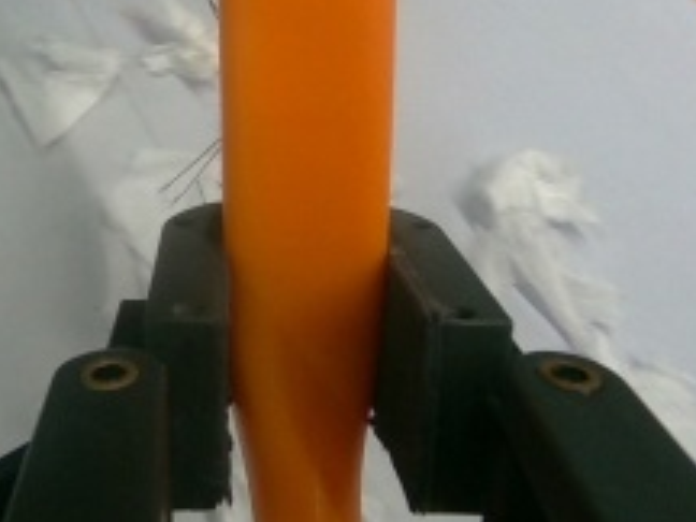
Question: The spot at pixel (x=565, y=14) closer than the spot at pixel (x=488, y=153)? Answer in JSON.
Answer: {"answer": false}

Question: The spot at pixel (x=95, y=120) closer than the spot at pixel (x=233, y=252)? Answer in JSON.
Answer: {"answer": false}

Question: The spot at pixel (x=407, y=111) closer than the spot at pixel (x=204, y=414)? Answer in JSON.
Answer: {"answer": false}

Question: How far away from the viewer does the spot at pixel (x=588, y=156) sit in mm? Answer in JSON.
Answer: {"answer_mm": 317}

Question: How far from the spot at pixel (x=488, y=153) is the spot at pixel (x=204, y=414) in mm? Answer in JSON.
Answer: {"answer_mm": 247}

